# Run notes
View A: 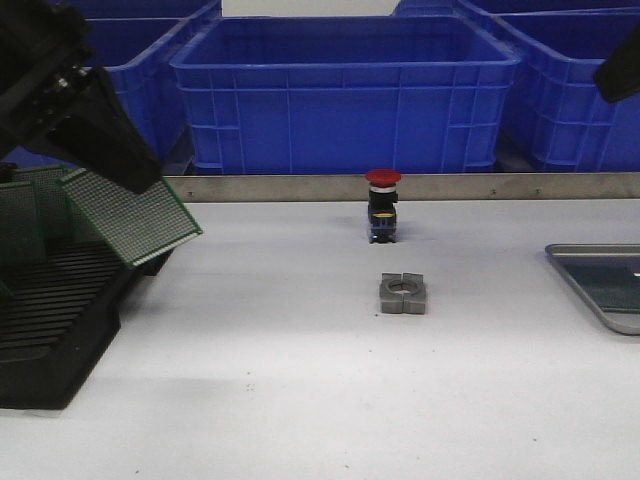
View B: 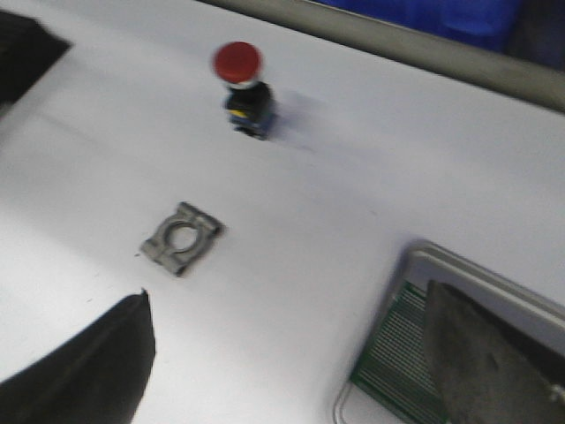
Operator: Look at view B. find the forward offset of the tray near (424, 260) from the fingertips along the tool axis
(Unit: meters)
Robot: 0.188 m.
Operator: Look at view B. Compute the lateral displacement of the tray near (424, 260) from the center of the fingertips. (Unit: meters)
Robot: Right: 0.101 m.
